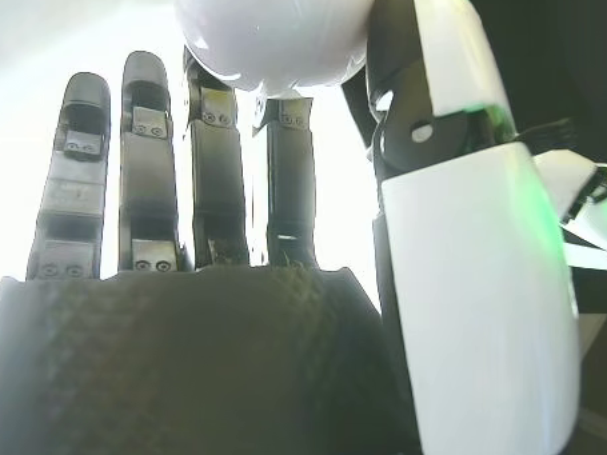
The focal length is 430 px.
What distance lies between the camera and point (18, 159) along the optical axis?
0.957 ft

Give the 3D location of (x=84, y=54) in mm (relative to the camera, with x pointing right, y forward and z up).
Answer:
(-157, 302, 125)

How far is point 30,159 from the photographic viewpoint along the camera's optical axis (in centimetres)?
29.5

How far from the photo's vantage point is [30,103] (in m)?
0.290

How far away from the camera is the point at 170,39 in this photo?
33.1 centimetres

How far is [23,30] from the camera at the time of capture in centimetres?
28.0

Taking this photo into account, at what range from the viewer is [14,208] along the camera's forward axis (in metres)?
0.295

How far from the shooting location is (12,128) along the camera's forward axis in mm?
287

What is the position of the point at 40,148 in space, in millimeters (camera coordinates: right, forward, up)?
(-187, 298, 56)

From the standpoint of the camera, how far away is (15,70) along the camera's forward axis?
282 millimetres

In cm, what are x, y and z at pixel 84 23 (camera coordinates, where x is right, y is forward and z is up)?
(-15.5, 29.9, 14.5)

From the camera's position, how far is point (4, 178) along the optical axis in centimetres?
28.9
